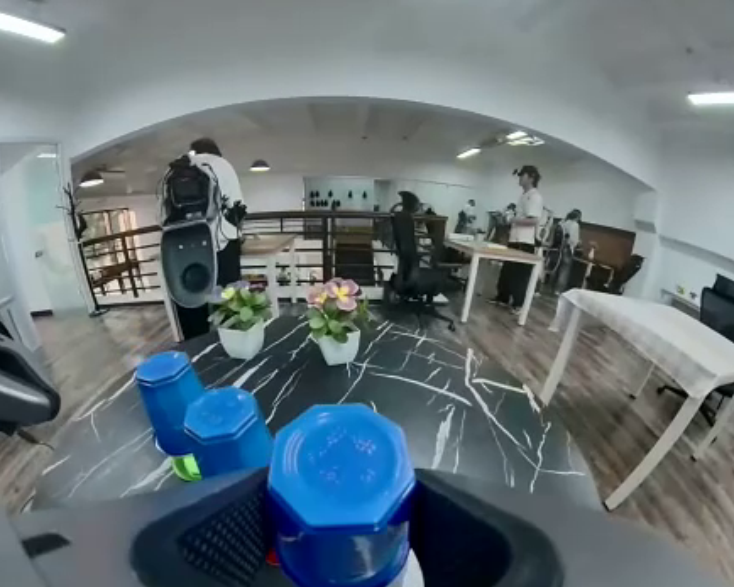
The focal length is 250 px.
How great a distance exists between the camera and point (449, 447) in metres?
0.288

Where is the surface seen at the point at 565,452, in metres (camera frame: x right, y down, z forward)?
(0.291, 0.209, 0.272)

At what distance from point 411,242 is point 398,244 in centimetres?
11.5

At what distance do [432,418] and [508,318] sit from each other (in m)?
2.772

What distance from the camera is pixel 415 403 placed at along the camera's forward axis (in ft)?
1.207

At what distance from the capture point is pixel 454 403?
372 mm

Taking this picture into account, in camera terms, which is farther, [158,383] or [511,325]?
[511,325]

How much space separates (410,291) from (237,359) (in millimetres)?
1868

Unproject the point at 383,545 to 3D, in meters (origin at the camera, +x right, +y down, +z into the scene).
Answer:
(0.007, 0.076, 0.056)

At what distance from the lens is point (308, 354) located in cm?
48.6

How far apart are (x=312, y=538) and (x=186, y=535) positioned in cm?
3.6

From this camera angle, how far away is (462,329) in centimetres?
235.6

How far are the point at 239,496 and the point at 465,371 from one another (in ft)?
1.559

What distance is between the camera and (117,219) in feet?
11.057

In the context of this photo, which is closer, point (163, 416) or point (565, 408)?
point (163, 416)

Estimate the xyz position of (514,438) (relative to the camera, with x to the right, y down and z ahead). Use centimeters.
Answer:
(21.5, 19.5, 30.0)

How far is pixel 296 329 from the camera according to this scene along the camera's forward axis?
58.8cm

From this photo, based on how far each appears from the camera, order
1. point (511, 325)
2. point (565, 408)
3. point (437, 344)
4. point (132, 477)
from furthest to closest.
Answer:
point (511, 325)
point (565, 408)
point (437, 344)
point (132, 477)

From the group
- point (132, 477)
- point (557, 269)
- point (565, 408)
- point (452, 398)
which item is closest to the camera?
point (132, 477)

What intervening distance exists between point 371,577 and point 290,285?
2944 mm

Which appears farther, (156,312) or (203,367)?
(156,312)

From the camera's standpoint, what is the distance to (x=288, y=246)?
218.9 centimetres

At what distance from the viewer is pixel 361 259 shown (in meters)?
3.346
